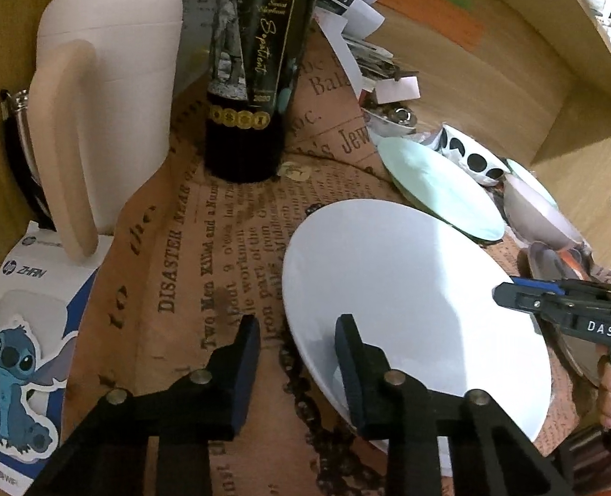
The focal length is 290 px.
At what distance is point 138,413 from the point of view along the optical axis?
60 millimetres

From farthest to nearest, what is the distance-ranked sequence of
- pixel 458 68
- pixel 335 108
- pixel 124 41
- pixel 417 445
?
pixel 458 68 > pixel 335 108 > pixel 124 41 > pixel 417 445

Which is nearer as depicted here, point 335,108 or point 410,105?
point 335,108

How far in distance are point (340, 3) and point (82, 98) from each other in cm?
25.3

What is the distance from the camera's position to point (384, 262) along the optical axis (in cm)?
18.5

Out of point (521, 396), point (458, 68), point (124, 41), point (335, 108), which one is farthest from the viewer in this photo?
point (458, 68)

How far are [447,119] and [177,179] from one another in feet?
1.55

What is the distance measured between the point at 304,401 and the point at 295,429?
0.043 ft

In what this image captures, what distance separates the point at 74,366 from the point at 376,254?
178 millimetres

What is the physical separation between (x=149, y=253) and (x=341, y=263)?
0.367 ft

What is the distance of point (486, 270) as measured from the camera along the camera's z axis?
196 millimetres

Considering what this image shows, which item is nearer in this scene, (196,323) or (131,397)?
(131,397)

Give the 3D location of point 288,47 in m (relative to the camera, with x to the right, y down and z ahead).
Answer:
(-0.010, -0.133, 0.157)

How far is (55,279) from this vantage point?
0.10 meters

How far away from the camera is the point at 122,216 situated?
0.12m

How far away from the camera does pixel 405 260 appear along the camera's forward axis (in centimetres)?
19.3

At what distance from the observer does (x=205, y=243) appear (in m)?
0.18

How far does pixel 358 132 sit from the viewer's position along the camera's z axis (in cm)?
26.4

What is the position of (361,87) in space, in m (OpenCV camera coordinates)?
(0.068, -0.190, 0.298)

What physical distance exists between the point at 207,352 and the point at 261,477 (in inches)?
2.44

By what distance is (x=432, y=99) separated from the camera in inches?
16.29

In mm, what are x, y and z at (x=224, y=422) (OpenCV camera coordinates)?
(-21, 45, 62)
